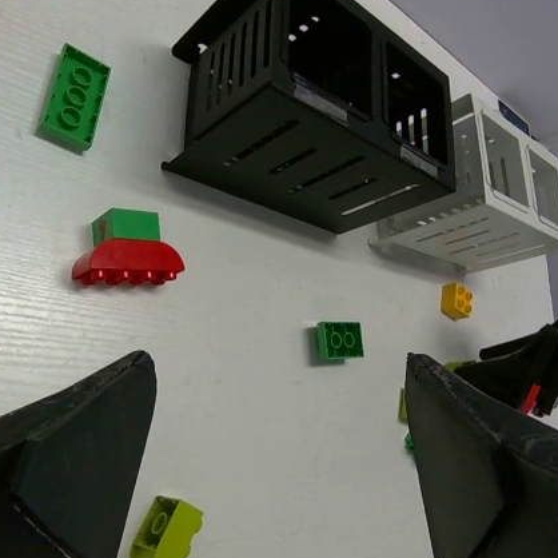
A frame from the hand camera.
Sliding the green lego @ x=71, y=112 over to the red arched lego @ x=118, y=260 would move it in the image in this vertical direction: down.
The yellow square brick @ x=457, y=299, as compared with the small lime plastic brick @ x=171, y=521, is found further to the right in the image.
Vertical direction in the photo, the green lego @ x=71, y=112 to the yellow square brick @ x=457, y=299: down.
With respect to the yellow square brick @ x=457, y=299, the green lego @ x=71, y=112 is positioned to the left in the frame.
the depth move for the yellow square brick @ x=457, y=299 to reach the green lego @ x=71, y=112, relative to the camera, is closer
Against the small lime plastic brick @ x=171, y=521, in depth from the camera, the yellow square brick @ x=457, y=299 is farther.
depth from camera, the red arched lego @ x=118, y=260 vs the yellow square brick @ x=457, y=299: closer
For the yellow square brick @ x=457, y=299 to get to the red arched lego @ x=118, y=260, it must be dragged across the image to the left.
